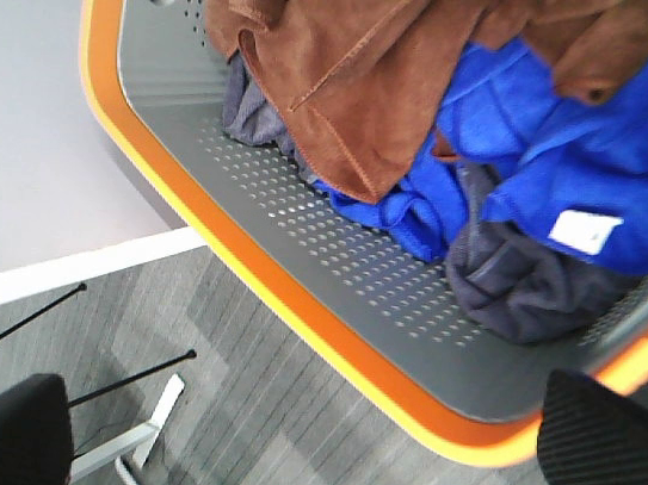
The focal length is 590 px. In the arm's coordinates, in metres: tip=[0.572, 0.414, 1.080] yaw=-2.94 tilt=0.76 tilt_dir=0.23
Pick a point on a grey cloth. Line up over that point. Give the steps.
Grey cloth: pixel (523, 287)
Spot straight below the gripper: (642, 198)
Error right in the picture ≈ -0.051 m
Error up in the picture ≈ -0.067 m
Picture right, in the arm's axes = (cos(yaw), sin(yaw)) = (cos(-2.94), sin(-2.94)) = (-0.980, -0.200)
Picture up, in the arm's axes = (-sin(yaw), cos(yaw)) = (0.200, -0.980)
Move = error right · picture right + error up · picture up = -0.051 · (-0.980, -0.200) + (-0.067) · (0.200, -0.980) = (0.037, 0.076) m
Target = tip + move = (0.572, 0.414) + (0.037, 0.076) = (0.609, 0.490) m
Length of the move = √(0.037² + 0.076²) = 0.085 m
Lined up before moving (within 0.02 m)? 0.085 ≥ 0.02, so no
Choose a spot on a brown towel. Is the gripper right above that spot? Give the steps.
Brown towel: pixel (368, 84)
Spot straight below the gripper: (642, 198)
Error right in the picture ≈ -0.158 m
Error up in the picture ≈ 0.040 m
Picture right, in the arm's axes = (cos(yaw), sin(yaw)) = (cos(-2.94), sin(-2.94)) = (-0.980, -0.200)
Picture up, in the arm's axes = (-sin(yaw), cos(yaw)) = (0.200, -0.980)
Move = error right · picture right + error up · picture up = -0.158 · (-0.980, -0.200) + 0.040 · (0.200, -0.980) = (0.163, -0.008) m
Target = tip + move = (0.572, 0.414) + (0.163, -0.008) = (0.735, 0.406) m
Length of the move = √(0.163² + (-0.008)²) = 0.163 m
Lined up (within 0.02 m)? 0.163 ≥ 0.02, so no
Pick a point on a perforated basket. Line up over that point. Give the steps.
Perforated basket: pixel (320, 255)
Spot straight below the gripper: (642, 198)
Error right in the picture ≈ -0.159 m
Error up in the picture ≈ -0.062 m
Picture right, in the arm's axes = (cos(yaw), sin(yaw)) = (cos(-2.94), sin(-2.94)) = (-0.980, -0.200)
Picture up, in the arm's axes = (-sin(yaw), cos(yaw)) = (0.200, -0.980)
Move = error right · picture right + error up · picture up = -0.159 · (-0.980, -0.200) + (-0.062) · (0.200, -0.980) = (0.143, 0.093) m
Target = tip + move = (0.572, 0.414) + (0.143, 0.093) = (0.715, 0.507) m
Length of the move = √(0.143² + 0.093²) = 0.171 m
Lined up before moving (within 0.02 m)? 0.171 ≥ 0.02, so no
